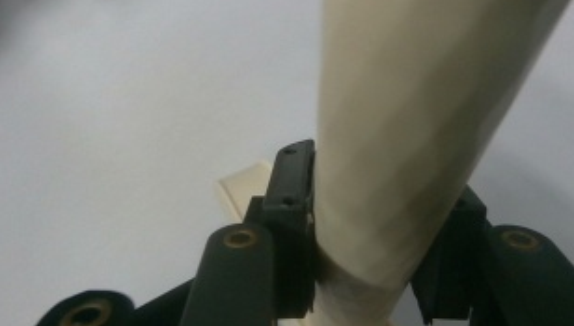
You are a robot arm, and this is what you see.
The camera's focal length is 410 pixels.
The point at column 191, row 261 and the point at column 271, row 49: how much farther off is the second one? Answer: Roughly 3.9 cm
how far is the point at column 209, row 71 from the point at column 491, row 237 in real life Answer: Roughly 24.0 cm
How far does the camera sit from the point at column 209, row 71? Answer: Roughly 28.0 cm
